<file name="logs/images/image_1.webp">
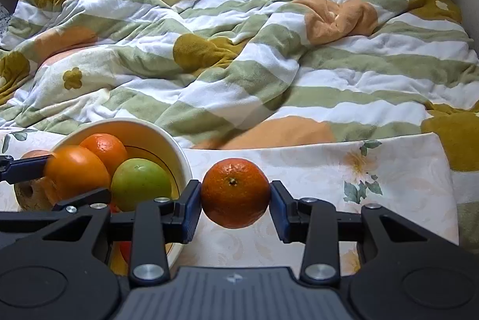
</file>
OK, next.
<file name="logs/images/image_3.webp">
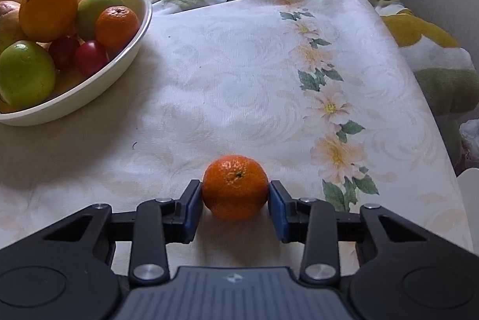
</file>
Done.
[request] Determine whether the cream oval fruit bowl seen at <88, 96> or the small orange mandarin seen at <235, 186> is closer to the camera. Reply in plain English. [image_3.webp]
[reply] The small orange mandarin.
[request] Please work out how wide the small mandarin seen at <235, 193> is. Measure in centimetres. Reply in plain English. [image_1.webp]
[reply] Around 3.1 cm across.
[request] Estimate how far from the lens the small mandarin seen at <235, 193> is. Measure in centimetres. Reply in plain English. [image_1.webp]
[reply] About 12.2 cm from the camera.
